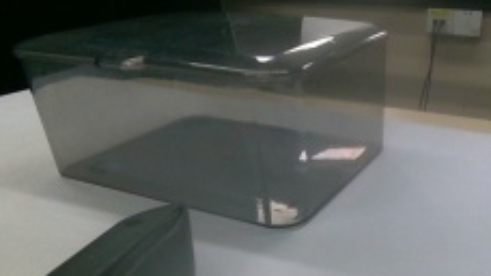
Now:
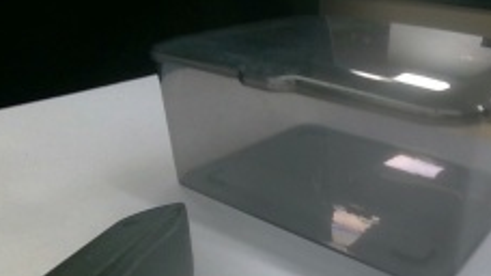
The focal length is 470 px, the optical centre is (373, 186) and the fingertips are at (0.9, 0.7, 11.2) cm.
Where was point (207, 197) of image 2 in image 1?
[89, 183]
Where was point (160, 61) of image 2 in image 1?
[22, 57]
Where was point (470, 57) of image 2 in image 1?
[314, 30]
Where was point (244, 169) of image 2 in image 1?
[126, 157]
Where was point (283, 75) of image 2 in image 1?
[134, 57]
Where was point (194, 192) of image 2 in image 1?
[76, 181]
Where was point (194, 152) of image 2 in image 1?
[74, 146]
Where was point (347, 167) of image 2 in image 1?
[221, 144]
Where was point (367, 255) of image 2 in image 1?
[233, 211]
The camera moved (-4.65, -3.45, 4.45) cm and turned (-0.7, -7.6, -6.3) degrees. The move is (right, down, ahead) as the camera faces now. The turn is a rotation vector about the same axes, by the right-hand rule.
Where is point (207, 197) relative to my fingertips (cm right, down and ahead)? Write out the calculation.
In image 1: (89, 183)
Lens distortion: small
Without the rotation = (89, 183) rotated by (0.7, 7.6, 6.3) degrees = (170, 152)
Disparity in y = 152 − 197 = -45 px
Pixels from centre = 152 − 186 = -34 px
Depth = (focal length × move down − pixels from centre × move ahead) ÷ disparity = (470 × (-3.45) − (-34) × 4.45) ÷ (-45) = (-1621.5 − (-151.3)) ÷ (-45) = -1470.2 ÷ (-45) = 32.7 cm
Right of the camera = (x − centre x) × depth ÷ focal length = (207 − 373) × 32.7 ÷ 470 = -11.5 cm
Down from the camera = (y − centre y) × depth ÷ focal length = (197 − 186) × 32.7 ÷ 470 = 0.8 cm
Offset = (right, down, depth) − fingertips = (-11.5, 0.8, 32.7) − (0.9, 0.7, 11.2) = (-12.4, 0.1, 21.5) cm
Between the fingers? no
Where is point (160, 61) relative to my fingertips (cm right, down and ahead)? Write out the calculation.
In image 1: (22, 57)
Lens distortion: small
Without the rotation = (22, 57) rotated by (0.7, 7.6, 6.3) degrees = (124, 30)
Disparity in x = 124 − 160 = -36 px
Pixels from centre = 124 − 373 = -249 px
Depth = (focal length × move right − pixels from centre × move ahead) ÷ disparity = (470 × (-4.65) − (-249) × 4.45) ÷ (-36) = (-2185.5 − (-1108.05)) ÷ (-36) = -1077.45 ÷ (-36) = 29.9 cm
Right of the camera ≈ -13.7 cm
Down from the camera ≈ -8.1 cm
Offset = (right, down, depth) − fingertips = (-13.7, -8.1, 29.9) − (0.9, 0.7, 11.2) = (-14.6, -8.8, 18.7) cm
Between the fingers? no
